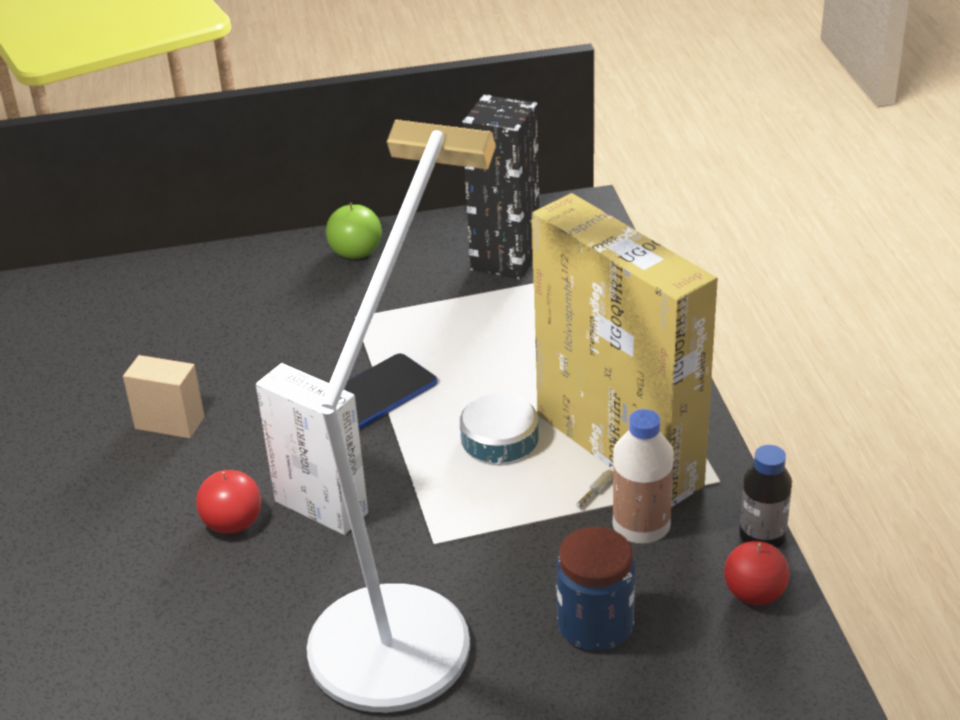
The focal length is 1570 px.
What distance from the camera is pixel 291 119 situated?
2.123m

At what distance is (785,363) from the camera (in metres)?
2.957

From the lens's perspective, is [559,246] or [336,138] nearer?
[559,246]

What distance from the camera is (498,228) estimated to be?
191.7 cm

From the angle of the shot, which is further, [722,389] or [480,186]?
[722,389]

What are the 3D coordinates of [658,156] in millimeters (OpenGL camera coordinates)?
(406, 462, -3571)

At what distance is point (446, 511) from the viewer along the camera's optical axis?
1.626 metres

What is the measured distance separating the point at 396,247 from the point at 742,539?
0.509 m

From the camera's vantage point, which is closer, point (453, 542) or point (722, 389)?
point (453, 542)

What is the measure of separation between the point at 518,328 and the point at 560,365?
218 mm

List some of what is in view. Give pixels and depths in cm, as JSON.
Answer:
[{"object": "jar", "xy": [595, 588], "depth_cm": 141.9}, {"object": "can", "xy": [499, 428], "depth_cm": 167.3}]

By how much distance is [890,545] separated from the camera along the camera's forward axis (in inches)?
101.13

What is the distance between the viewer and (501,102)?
1874 millimetres

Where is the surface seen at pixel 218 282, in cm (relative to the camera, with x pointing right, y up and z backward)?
(-32.9, 9.7, -197.5)

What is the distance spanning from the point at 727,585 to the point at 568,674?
0.590 ft

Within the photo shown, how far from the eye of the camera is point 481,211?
6.270 ft

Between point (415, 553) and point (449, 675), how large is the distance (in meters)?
0.179

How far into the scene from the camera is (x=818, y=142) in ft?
11.782
